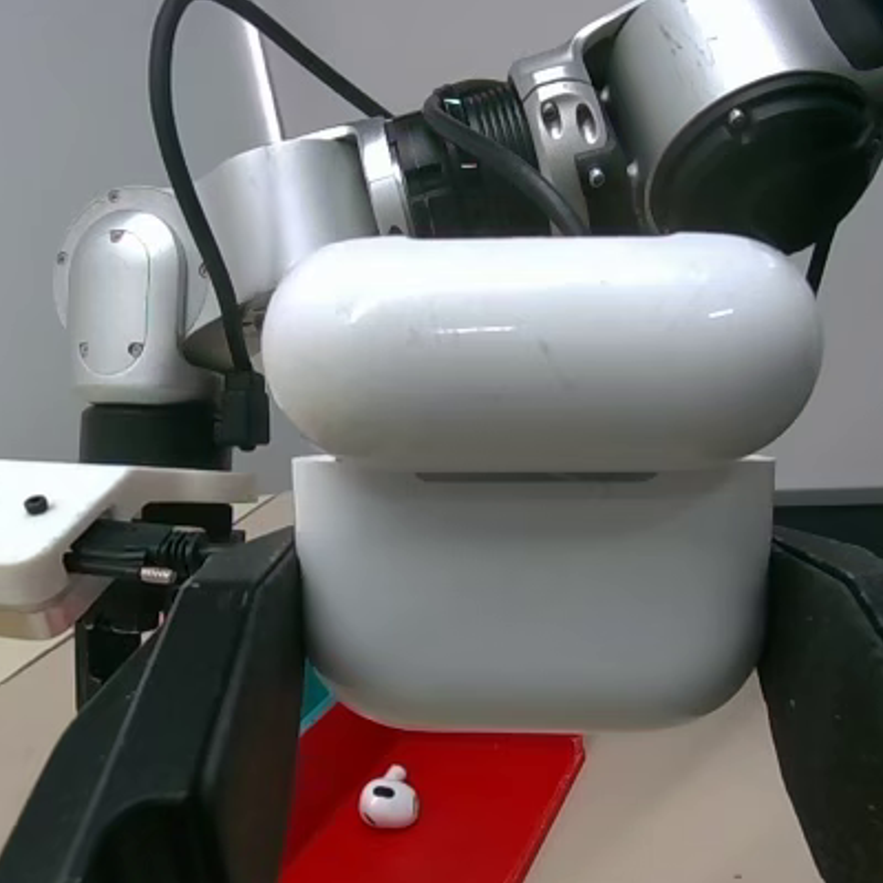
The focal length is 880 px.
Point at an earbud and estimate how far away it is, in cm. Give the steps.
Position in the image: (389, 804)
Opposite edges: (360, 814), (414, 790)
Size in the image = sqrt((414 - 360)^2 + (814 - 790)^2) = 59 px
True size ≈ 1.8 cm
Distance = focal length * true size / size in the image = 880 * 1.8 / 59 = 26.8 cm
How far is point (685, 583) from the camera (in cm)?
8.6
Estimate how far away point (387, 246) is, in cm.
7.8
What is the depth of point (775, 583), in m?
0.089
